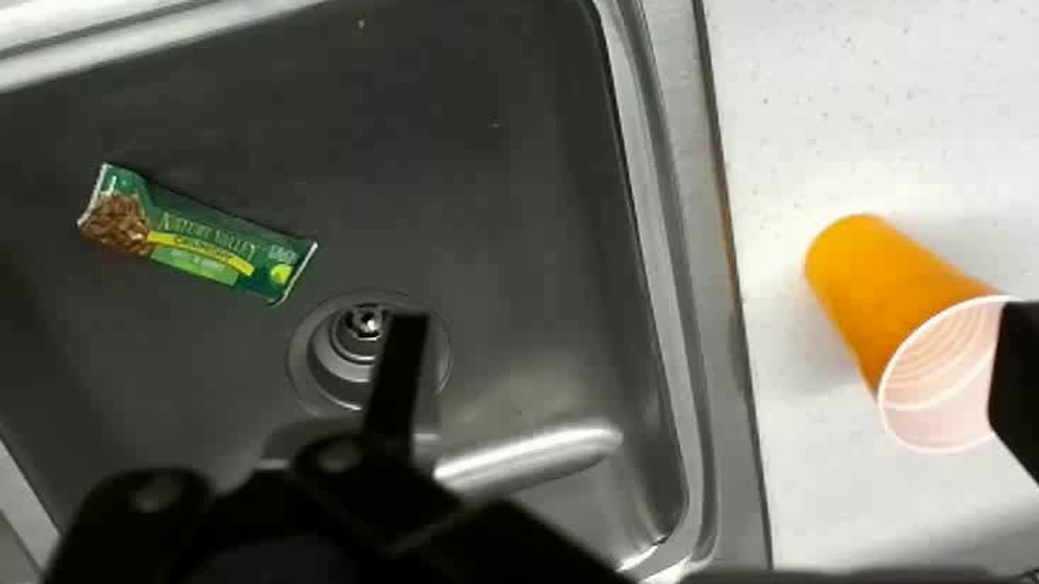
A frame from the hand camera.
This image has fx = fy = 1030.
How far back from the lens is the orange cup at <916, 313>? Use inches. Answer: 19.8 inches
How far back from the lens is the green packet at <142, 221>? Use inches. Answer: 24.9 inches
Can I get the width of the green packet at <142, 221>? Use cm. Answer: 4.6 centimeters
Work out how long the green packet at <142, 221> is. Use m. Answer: 0.133 meters
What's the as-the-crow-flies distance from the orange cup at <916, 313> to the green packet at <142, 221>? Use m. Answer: 0.445 meters
